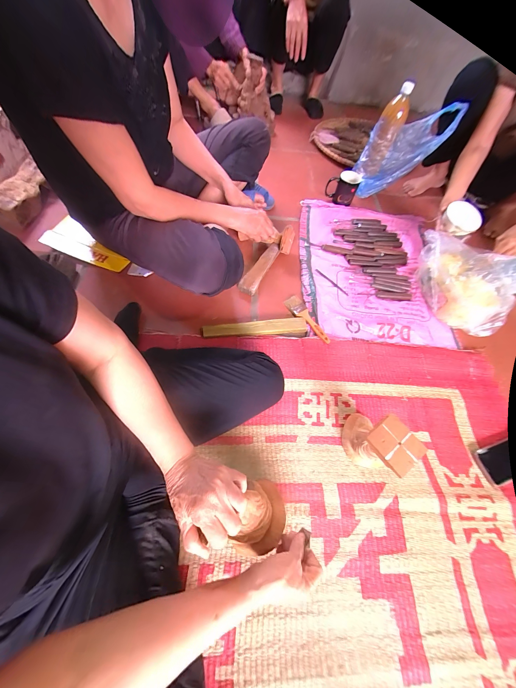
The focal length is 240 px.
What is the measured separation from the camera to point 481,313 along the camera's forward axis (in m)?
0.632

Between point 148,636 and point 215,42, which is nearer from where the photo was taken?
point 148,636

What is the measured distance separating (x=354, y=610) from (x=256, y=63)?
1565 millimetres

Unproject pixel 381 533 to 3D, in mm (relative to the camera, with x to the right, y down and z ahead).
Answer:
(248, 378, 480)

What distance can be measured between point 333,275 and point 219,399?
55.7 centimetres

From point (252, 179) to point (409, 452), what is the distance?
2.745 ft

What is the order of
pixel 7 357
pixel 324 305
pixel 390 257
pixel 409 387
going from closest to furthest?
1. pixel 7 357
2. pixel 409 387
3. pixel 324 305
4. pixel 390 257

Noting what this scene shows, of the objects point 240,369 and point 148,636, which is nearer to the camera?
point 148,636

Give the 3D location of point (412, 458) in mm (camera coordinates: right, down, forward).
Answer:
(251, 187, 391)

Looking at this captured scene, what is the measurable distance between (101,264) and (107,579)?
72.9 cm

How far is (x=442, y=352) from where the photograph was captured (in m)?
0.664

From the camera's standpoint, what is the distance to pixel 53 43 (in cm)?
33.0

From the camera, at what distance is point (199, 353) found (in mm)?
519

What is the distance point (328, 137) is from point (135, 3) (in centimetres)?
88.5

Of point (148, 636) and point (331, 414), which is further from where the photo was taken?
point (331, 414)

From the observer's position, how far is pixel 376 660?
396mm

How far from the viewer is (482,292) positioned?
636 mm

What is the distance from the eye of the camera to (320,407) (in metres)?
0.580

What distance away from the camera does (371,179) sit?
869 millimetres

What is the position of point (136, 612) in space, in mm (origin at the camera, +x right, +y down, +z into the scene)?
(-136, 301, 269)

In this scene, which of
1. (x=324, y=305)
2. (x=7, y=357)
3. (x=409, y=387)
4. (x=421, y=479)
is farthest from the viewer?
(x=324, y=305)

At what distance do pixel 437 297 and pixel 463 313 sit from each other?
3.07 inches

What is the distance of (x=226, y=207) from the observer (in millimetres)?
640
